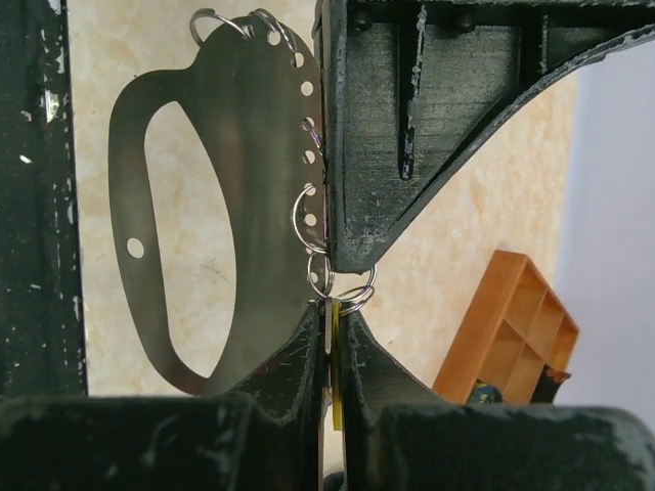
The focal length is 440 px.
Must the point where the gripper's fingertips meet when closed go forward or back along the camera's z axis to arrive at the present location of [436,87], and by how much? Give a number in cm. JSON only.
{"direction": "back", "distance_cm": 1.9}

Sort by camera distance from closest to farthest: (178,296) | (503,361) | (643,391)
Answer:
(178,296) → (503,361) → (643,391)

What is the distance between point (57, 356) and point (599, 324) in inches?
29.90

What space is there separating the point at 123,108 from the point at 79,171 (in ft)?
0.17

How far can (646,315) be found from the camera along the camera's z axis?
65.8 centimetres

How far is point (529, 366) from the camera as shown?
2.138ft

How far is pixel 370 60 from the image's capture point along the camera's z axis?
0.12 metres

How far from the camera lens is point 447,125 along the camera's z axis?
0.13m

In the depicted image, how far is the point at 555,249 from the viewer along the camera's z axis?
728 millimetres

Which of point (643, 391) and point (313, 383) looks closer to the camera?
point (313, 383)

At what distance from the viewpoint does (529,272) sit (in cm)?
60.1

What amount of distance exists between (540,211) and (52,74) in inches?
25.32

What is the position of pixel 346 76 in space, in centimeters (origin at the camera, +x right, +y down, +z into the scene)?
(0.6, -4.8, 12.6)

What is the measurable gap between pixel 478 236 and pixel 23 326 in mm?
494

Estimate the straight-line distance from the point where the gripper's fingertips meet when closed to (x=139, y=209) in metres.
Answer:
0.22

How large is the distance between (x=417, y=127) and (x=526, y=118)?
561 millimetres

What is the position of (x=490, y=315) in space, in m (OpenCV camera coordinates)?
(0.211, 0.090, 0.561)

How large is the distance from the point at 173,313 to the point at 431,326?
1.056 feet

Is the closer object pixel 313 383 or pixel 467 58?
pixel 313 383

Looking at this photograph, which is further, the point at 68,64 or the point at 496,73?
the point at 68,64

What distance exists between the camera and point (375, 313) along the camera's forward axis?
0.48m

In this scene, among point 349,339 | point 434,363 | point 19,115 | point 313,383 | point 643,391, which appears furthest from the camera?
point 643,391

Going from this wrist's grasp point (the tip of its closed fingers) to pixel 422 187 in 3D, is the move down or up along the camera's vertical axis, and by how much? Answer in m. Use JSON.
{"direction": "up", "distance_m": 0.040}

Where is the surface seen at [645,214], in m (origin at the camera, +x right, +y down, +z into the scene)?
(0.487, -0.048, 0.651)

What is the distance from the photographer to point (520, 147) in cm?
61.2

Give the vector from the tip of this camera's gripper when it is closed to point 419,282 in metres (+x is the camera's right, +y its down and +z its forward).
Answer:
(0.105, 0.022, 0.367)

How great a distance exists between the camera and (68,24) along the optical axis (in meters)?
0.28
